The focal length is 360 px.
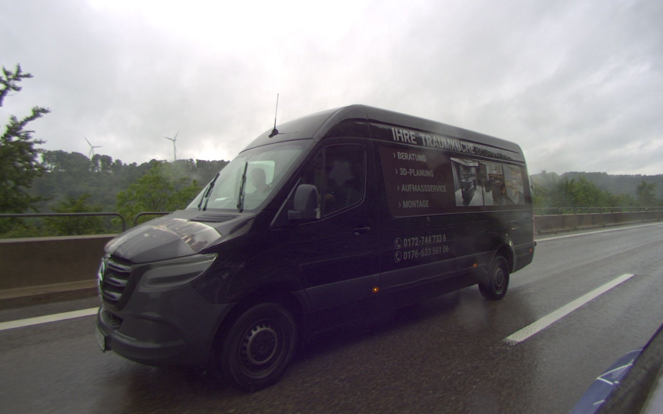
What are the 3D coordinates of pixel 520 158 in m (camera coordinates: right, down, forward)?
(3.29, -0.82, 6.31)

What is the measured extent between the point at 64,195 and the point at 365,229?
43.2ft

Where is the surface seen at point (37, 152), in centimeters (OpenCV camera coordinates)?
(-1332, -240, 1578)

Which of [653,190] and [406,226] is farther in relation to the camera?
[653,190]

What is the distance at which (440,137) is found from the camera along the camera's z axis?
461 cm

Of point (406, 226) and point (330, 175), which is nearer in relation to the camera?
point (330, 175)

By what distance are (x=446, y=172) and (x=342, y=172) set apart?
1.83 m

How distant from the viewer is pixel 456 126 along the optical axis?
4.99 m

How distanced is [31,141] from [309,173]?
14666 mm

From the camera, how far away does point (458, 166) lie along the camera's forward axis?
497 centimetres

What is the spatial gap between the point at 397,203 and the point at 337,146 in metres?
1.02

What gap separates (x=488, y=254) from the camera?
17.3 ft

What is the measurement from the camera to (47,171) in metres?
16.0

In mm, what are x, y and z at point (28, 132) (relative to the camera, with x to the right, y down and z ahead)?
(-11756, -2782, 13507)

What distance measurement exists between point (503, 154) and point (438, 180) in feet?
6.76

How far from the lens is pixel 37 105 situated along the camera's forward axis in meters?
13.1

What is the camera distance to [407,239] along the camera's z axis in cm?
406

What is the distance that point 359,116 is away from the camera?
12.3ft

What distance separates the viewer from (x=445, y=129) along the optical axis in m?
4.81

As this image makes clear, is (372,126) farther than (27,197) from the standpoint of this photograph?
No

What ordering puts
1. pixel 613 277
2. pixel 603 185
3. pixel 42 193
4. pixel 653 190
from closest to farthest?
pixel 613 277, pixel 42 193, pixel 603 185, pixel 653 190

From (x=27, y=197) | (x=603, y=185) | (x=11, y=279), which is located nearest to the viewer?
(x=11, y=279)

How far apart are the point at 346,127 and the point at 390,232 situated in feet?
3.89
